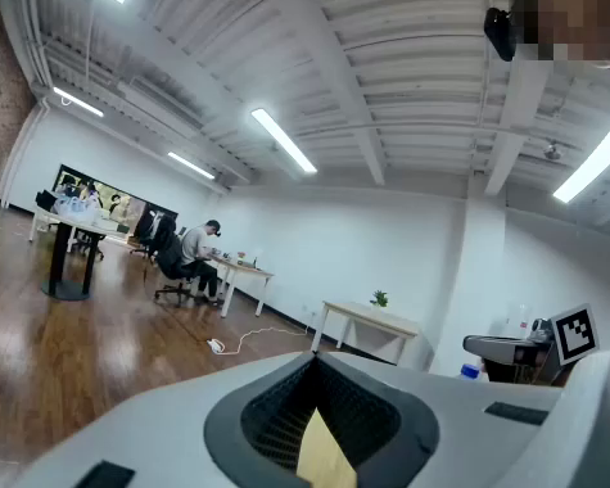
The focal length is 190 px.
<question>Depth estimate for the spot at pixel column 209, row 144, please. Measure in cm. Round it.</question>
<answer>Roughly 430 centimetres.</answer>
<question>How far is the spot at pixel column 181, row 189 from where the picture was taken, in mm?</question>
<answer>Depth: 5706 millimetres.</answer>
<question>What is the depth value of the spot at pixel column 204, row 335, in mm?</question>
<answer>Estimated at 1990 millimetres.</answer>
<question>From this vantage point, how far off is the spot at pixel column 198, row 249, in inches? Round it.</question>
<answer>It's roughly 106 inches from the lens.</answer>
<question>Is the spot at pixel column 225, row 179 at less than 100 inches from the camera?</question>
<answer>No.</answer>
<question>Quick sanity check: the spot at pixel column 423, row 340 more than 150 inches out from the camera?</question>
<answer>No.</answer>
